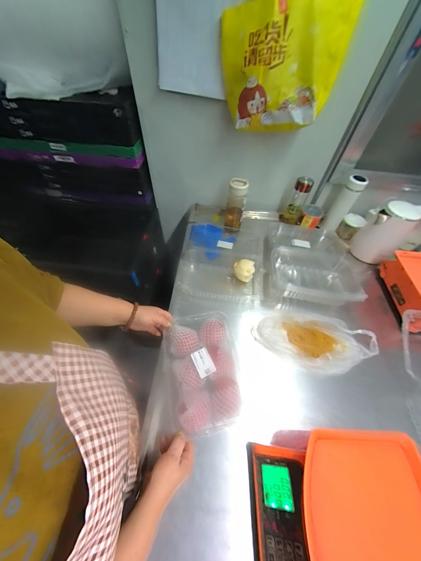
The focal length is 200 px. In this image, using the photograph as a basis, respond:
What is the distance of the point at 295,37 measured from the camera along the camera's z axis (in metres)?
0.48

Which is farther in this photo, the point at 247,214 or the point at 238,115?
the point at 247,214

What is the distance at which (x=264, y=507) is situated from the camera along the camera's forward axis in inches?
14.91

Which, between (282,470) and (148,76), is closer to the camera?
(282,470)

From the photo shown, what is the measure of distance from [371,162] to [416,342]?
64.8 cm

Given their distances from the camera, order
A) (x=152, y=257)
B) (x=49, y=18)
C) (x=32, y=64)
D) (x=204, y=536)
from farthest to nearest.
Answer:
(x=152, y=257)
(x=32, y=64)
(x=49, y=18)
(x=204, y=536)

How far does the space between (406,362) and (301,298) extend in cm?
29.0

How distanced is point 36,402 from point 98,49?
0.92m

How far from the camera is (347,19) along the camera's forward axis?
0.48m

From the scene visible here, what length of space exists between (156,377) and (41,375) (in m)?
0.40

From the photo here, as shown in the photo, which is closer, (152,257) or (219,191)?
(219,191)

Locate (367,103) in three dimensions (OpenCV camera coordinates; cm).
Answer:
(46.7, -52.8, 60.8)

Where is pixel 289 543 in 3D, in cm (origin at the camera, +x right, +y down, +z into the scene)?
(13.1, 43.5, 33.8)

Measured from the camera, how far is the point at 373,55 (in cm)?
52.7

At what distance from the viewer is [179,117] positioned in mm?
705

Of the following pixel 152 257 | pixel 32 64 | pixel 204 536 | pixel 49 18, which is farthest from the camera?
pixel 152 257

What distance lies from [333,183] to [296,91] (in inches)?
15.89

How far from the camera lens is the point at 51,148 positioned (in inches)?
29.51

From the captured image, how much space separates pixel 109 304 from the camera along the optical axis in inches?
18.25

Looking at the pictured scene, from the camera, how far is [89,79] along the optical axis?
682 millimetres

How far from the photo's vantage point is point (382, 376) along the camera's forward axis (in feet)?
1.77

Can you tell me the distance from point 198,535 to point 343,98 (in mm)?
1099

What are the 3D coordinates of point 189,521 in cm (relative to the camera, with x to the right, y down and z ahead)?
(-3.9, 46.0, 39.0)
